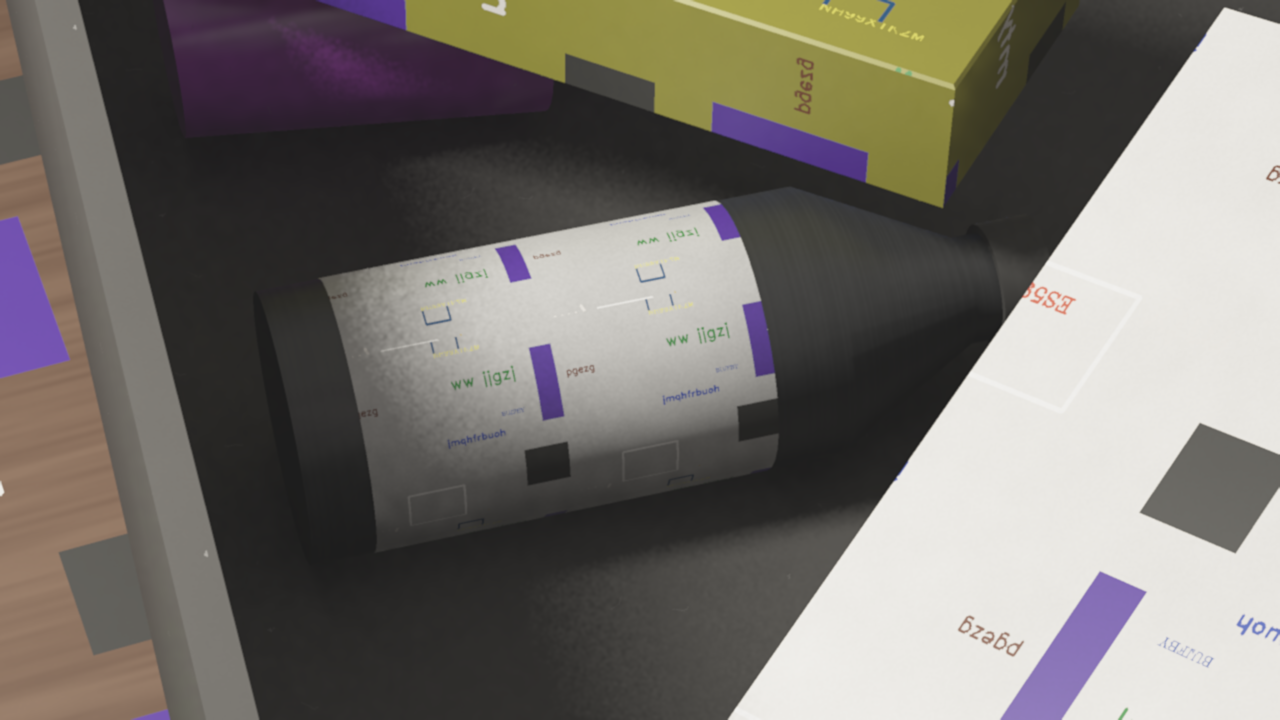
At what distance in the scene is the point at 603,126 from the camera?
94.2 cm

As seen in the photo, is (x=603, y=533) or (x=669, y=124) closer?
(x=603, y=533)

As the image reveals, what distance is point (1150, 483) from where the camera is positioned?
729mm

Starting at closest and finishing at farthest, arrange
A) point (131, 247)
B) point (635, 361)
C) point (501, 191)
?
1. point (131, 247)
2. point (635, 361)
3. point (501, 191)

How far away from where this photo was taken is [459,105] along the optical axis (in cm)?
91.7

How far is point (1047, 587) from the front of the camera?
2.382 feet

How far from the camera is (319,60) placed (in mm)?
897

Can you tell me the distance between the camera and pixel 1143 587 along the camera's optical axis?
2.349ft

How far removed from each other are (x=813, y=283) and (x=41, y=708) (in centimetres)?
20.1

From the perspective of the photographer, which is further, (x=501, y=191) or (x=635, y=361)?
(x=501, y=191)

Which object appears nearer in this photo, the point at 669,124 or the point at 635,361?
the point at 635,361

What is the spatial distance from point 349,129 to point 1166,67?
221 millimetres

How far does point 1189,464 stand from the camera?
72.8cm

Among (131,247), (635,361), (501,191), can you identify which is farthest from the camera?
(501,191)

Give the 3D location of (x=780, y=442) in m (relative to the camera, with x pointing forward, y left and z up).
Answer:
(0.817, -0.033, -0.019)

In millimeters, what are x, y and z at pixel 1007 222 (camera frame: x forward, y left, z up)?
(841, -88, 33)

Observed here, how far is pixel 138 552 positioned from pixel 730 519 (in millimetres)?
144

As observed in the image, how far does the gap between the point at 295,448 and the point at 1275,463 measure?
0.218 m

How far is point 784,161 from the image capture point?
3.051ft

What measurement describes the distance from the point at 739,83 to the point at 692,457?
0.287 feet

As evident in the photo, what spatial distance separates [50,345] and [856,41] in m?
0.228

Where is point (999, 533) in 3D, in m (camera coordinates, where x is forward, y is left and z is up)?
(0.739, -0.075, -0.036)

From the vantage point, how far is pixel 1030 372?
29.87 inches
